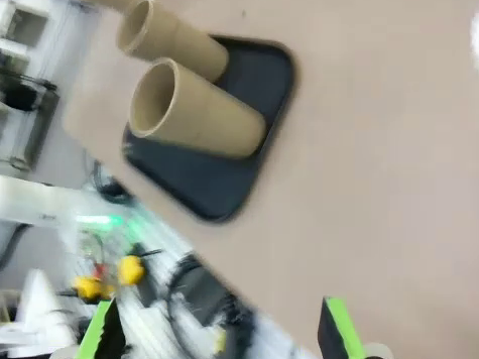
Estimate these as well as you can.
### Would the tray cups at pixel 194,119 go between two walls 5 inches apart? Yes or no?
Yes.

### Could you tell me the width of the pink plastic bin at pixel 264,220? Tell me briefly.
This image doesn't seem to have a pink plastic bin in it.

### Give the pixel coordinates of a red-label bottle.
There isn't a red-label bottle in this view.

